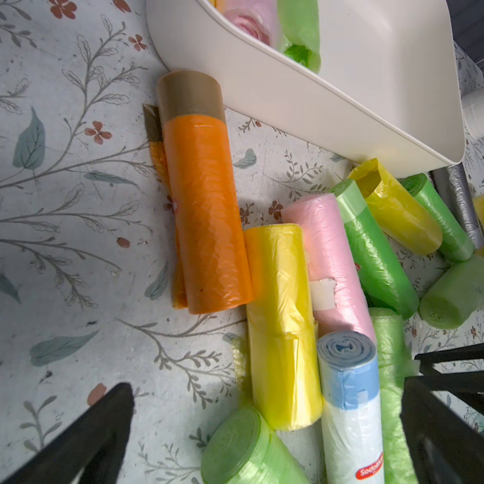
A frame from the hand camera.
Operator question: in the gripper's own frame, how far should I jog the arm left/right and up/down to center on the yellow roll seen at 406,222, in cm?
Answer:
The sideways and vertical offset from the gripper's axis to the yellow roll seen at 406,222 is 15.5 centimeters right and 2.9 centimeters down.
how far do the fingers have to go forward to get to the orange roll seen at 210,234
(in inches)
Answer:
Something like 3.5 inches.
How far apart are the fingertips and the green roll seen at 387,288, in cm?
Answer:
Distance is 21.1 centimeters.
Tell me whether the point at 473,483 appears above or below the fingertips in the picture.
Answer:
The point at 473,483 appears below the fingertips in the picture.
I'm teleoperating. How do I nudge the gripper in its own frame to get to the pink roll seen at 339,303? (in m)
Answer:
The fingertips will meet the pink roll seen at 339,303 after a gripper-frame move of 0.060 meters right, 0.051 meters down and 0.110 meters forward.
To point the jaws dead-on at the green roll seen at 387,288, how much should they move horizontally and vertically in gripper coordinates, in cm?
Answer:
In gripper coordinates, pointing the fingers straight at the green roll seen at 387,288 calls for a shift of 12.1 centimeters right and 7.1 centimeters down.
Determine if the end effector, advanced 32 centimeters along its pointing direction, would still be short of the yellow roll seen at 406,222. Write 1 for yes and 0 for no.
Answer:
0
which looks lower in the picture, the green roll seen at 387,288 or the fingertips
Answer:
The fingertips are lower in the picture.
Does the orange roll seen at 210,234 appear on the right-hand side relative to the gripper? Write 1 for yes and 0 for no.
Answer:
0
